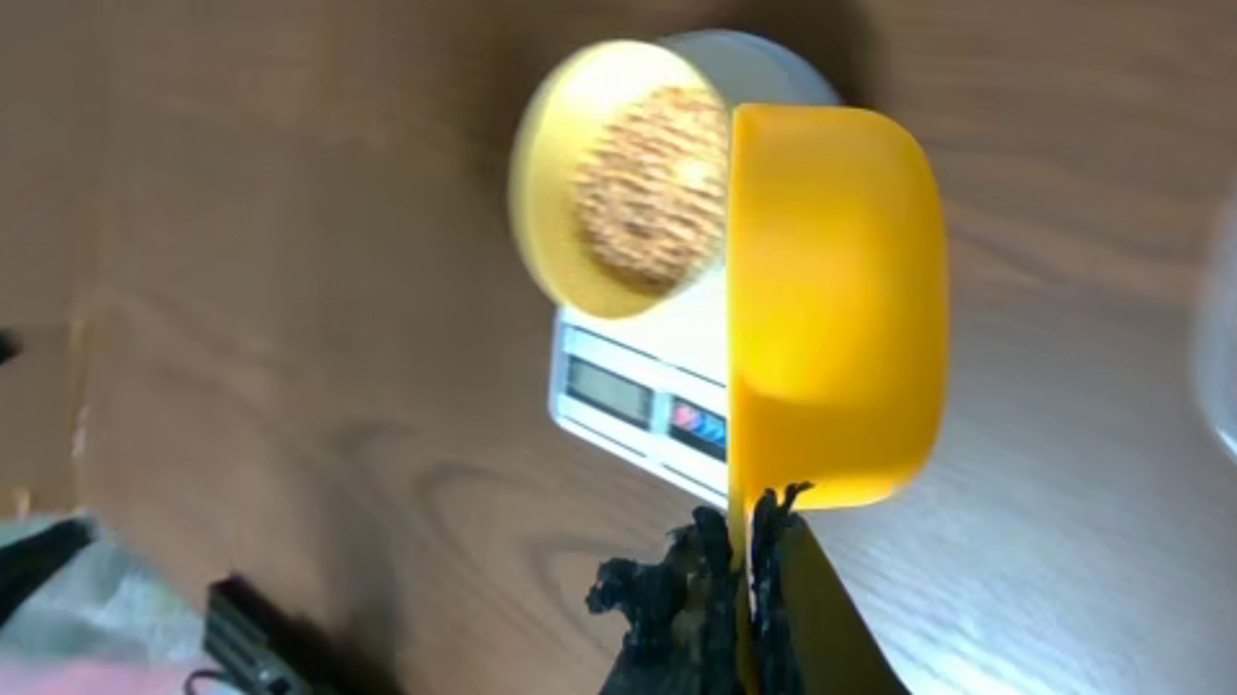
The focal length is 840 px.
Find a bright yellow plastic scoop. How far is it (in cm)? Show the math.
Pixel: (838, 259)
Opposite edges: (836, 109), (836, 505)
Apparent span = 505 - 109 = 396 px
True span: about 5.7 cm
Depth = focal length * true span / apparent span = 840 * 5.7 / 396 = 12.1 cm
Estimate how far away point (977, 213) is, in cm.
35.2
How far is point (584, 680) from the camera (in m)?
0.481
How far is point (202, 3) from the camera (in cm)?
73.3
